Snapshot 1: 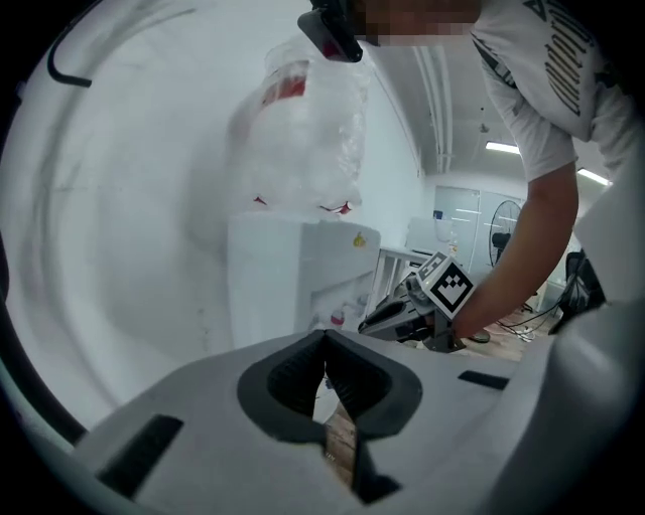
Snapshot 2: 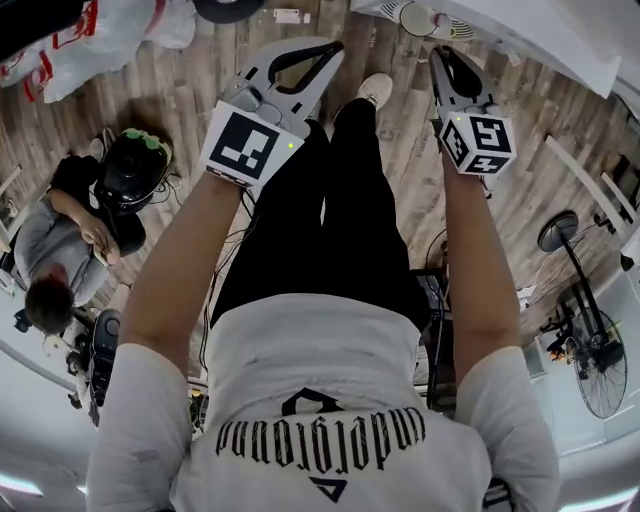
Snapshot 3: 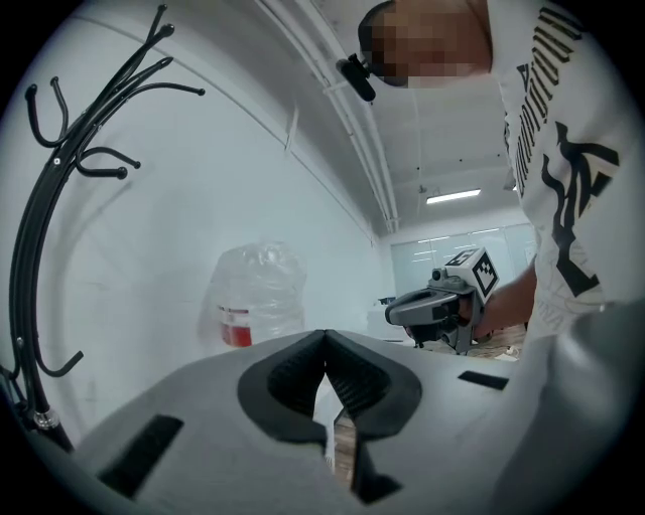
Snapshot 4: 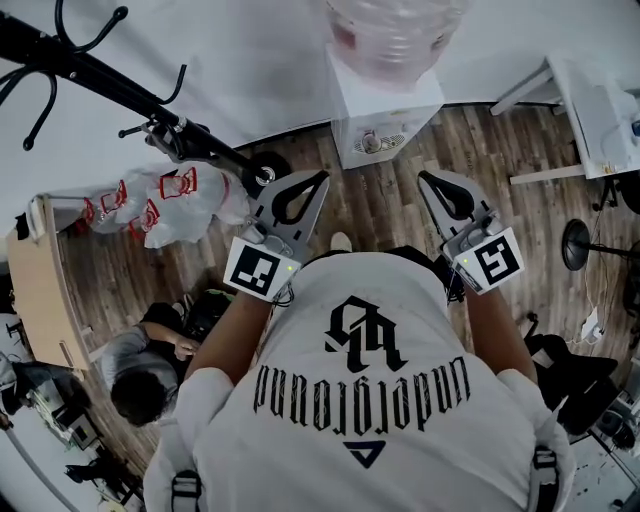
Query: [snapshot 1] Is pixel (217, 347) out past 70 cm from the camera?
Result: no
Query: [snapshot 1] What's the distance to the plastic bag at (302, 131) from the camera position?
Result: 23.0 cm
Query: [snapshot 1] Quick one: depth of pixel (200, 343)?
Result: 31.8 cm
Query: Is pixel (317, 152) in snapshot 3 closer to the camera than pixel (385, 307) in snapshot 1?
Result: no
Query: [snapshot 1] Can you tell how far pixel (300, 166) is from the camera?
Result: 26.0 cm
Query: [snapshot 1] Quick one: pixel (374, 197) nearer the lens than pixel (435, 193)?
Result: yes
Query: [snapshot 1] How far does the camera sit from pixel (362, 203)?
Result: 92.5 cm
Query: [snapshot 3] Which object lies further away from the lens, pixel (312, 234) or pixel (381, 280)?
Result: pixel (381, 280)
